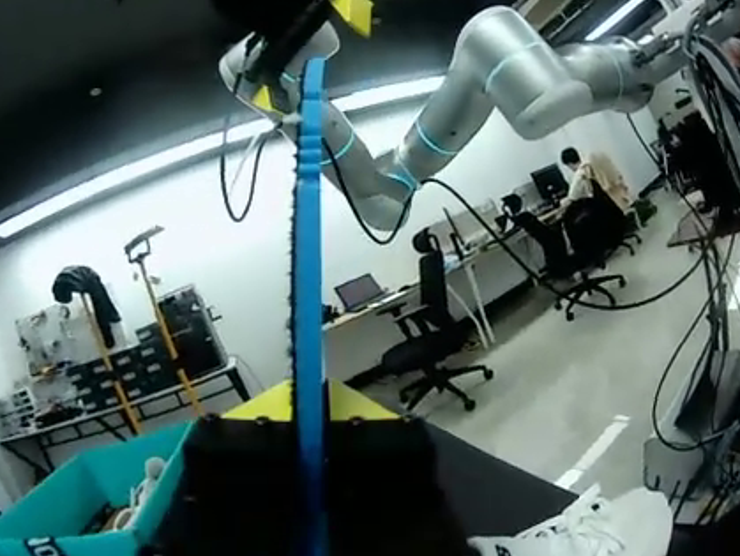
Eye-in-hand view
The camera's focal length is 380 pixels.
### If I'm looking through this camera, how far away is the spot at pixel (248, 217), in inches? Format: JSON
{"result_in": 123.3}

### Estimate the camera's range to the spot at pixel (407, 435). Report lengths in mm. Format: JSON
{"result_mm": 82}

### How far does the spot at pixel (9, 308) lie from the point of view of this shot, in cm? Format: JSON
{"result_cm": 233.9}

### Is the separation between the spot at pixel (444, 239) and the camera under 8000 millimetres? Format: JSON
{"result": true}

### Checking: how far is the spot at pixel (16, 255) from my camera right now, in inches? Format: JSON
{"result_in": 95.4}

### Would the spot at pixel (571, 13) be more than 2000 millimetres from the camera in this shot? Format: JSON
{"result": true}

